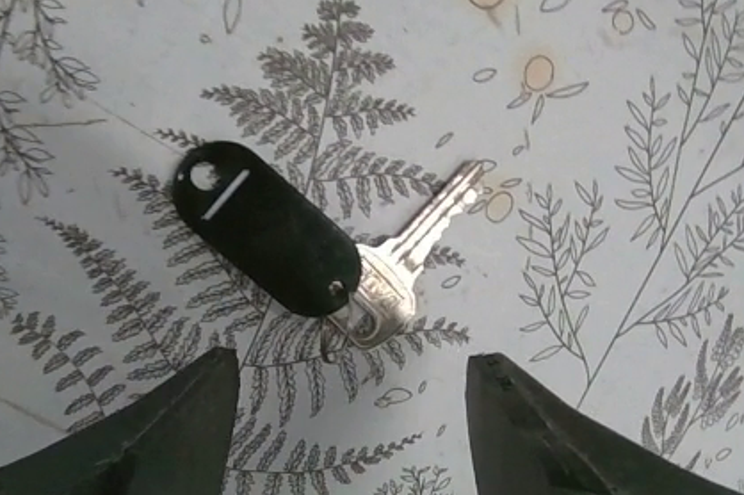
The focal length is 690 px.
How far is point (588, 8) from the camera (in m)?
0.170
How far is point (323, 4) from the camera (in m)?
0.154
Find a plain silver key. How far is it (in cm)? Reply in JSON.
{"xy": [383, 298], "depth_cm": 16.8}
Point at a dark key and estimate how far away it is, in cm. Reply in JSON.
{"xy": [232, 198], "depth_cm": 15.3}
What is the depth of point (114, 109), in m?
0.147
